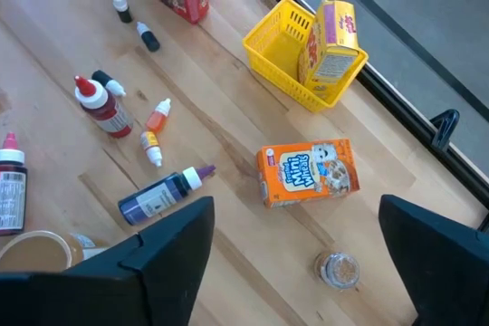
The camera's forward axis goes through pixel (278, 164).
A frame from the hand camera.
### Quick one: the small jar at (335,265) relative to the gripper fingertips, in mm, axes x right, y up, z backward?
57, -102, -226

